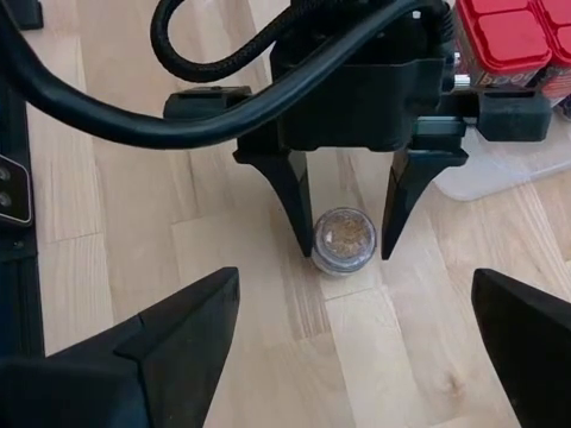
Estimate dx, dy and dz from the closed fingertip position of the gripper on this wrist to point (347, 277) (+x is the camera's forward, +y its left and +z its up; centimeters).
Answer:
(16.6, -2.5, -2.7)

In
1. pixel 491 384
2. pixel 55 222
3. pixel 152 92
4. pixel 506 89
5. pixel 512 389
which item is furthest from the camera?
pixel 152 92

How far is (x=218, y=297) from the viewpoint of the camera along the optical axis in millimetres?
88

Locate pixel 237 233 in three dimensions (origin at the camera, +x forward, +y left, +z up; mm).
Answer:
(283, 34, -14)

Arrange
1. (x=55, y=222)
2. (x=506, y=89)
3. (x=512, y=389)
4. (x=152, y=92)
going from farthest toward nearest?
(x=152, y=92), (x=55, y=222), (x=506, y=89), (x=512, y=389)

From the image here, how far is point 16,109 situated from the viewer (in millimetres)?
310

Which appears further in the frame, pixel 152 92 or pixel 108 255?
pixel 152 92

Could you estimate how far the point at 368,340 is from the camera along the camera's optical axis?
26.2 centimetres

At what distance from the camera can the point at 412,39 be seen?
136 mm

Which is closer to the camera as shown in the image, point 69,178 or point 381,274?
point 381,274

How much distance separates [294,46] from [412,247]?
17.9 cm

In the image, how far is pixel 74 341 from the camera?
0.869ft

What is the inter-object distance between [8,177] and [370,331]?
0.859 ft

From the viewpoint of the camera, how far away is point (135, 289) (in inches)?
10.76

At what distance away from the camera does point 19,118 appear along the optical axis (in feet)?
1.01

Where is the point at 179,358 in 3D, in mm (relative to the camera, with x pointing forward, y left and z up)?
(71, 19, -26)

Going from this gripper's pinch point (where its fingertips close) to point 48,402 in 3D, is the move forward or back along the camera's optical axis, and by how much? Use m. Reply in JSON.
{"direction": "back", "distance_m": 0.066}

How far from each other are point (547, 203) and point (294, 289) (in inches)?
8.28

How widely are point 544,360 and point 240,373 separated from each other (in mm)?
216

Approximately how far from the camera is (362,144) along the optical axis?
0.486 feet

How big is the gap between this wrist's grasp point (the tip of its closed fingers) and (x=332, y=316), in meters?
0.17

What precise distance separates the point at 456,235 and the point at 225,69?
0.21 m

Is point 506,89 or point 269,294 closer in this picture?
point 506,89

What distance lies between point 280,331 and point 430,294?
0.11 m

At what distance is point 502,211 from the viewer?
28.5 centimetres

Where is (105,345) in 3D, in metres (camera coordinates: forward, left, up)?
(0.064, 0.029, -0.021)

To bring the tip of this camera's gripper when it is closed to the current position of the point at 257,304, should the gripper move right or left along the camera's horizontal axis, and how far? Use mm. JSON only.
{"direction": "left", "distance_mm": 39}
